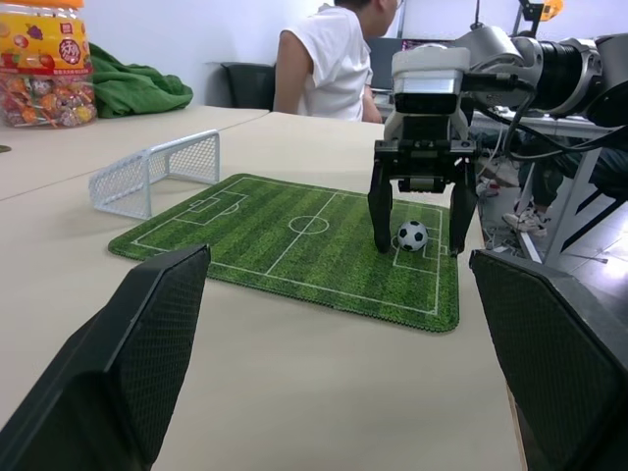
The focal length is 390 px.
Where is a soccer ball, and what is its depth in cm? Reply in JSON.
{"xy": [413, 233], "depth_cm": 28.4}
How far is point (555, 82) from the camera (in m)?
0.324
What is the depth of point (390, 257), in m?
0.272
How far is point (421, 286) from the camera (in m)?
0.241
